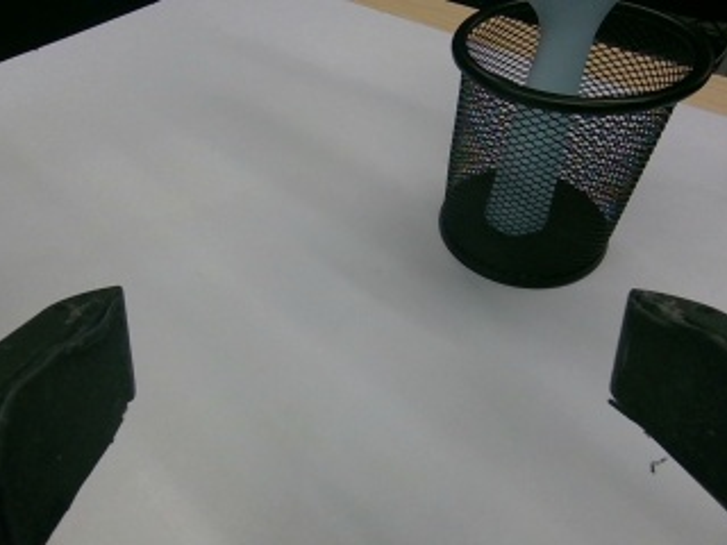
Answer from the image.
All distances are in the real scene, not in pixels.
| point x=607, y=353 to point x=362, y=66 dist | 27.5 cm |
| point x=85, y=146 camera distance | 32.2 cm |
| point x=607, y=353 depth beyond point x=96, y=448 | 14.2 cm |
| greater camera distance (point x=625, y=44, point x=171, y=180) | point x=171, y=180 |
